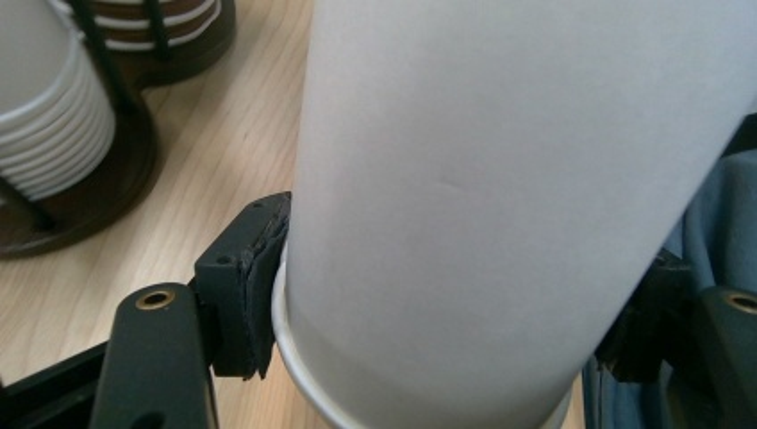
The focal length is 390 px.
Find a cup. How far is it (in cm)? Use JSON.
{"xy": [500, 195], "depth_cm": 4.8}
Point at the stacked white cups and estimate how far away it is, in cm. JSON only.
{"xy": [49, 108], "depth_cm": 13.3}
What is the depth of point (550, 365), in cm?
6.1
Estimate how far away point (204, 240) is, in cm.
18.0
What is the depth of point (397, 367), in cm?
6.2
